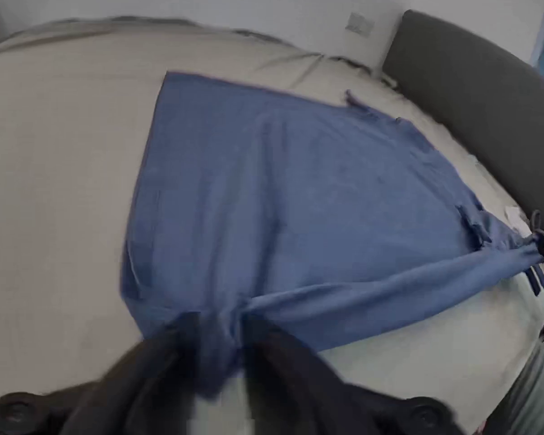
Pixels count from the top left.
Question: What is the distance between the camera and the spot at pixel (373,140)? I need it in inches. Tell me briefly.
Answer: In camera coordinates, the spot at pixel (373,140) has a depth of 18.3 inches.

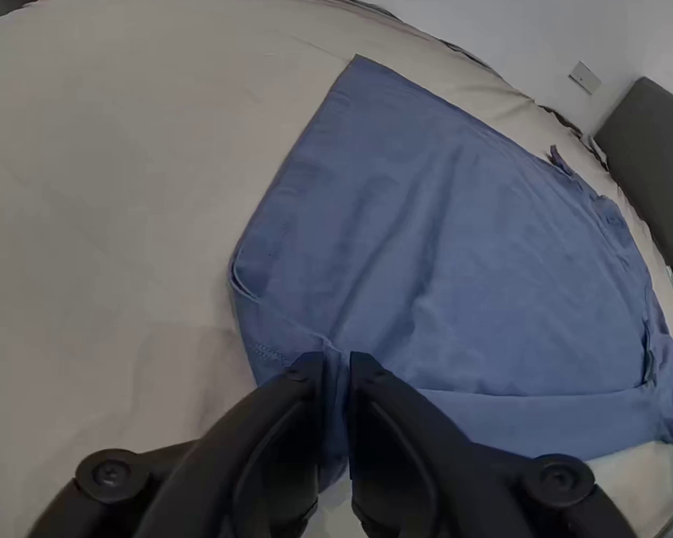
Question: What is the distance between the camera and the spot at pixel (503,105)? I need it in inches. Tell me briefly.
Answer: In camera coordinates, the spot at pixel (503,105) has a depth of 24.5 inches.

